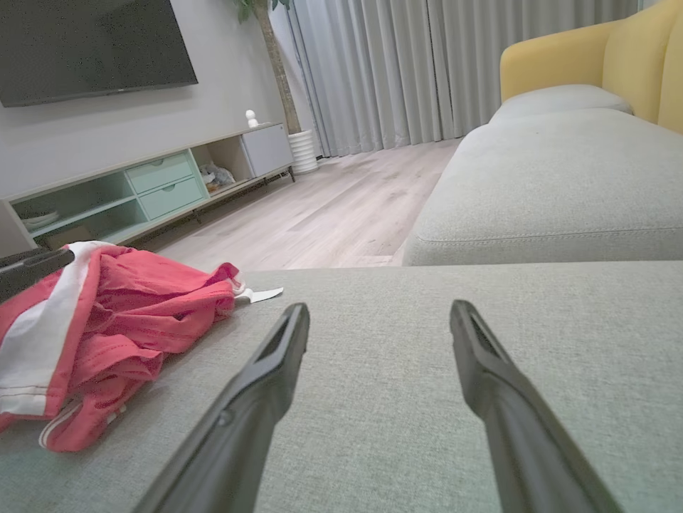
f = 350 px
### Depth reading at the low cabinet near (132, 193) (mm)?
Approx. 1996 mm

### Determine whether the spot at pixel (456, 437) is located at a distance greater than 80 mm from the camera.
Yes

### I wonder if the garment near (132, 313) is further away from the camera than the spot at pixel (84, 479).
Yes

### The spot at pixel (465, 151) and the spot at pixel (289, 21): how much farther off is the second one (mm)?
Approx. 2652 mm

